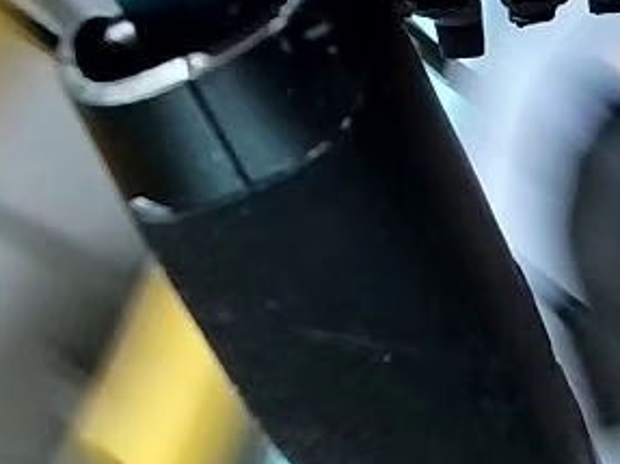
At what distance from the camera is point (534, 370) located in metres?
0.07

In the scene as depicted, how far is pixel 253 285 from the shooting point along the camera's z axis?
6.7 cm

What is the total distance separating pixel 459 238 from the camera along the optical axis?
0.07 meters

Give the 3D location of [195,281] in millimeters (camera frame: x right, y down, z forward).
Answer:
(-11, 5, 69)

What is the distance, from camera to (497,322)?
7.0cm

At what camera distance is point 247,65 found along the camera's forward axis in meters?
0.06

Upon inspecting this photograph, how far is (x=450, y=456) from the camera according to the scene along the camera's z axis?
76 mm

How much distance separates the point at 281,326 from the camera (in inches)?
2.72

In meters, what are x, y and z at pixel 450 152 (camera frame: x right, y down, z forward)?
(0.015, -0.008, 0.067)

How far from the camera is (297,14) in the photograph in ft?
0.18

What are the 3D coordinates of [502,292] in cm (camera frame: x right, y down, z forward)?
(2.1, 0.7, 7.1)

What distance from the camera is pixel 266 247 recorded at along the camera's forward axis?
0.212ft
